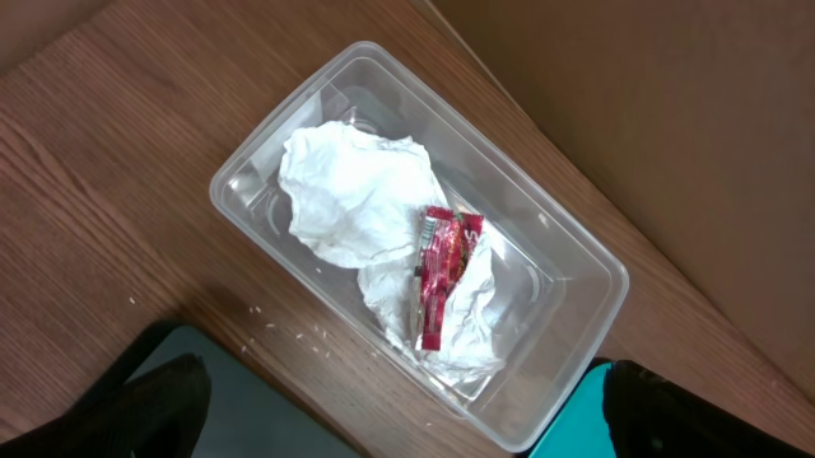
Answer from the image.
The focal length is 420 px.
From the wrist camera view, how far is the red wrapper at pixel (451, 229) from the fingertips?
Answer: 12.1 inches
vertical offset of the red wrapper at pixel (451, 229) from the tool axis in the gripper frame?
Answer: 4.1 inches down
